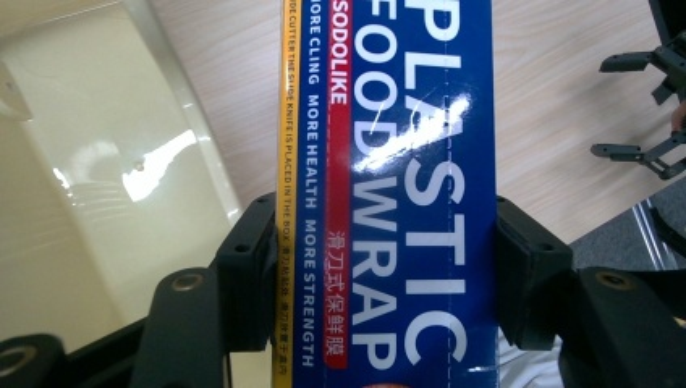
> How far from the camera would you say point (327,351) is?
approximately 80 mm
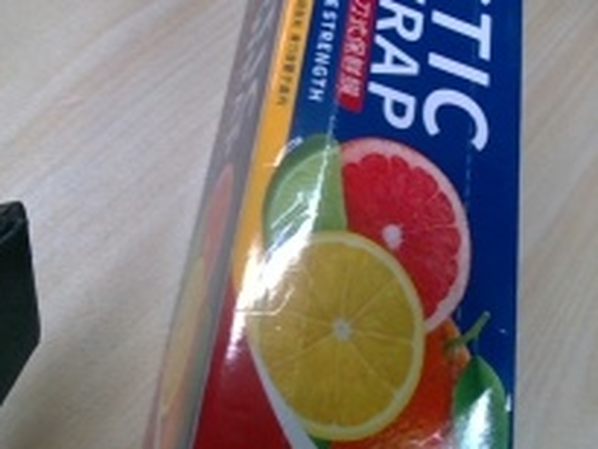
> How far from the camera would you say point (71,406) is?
approximately 131 mm
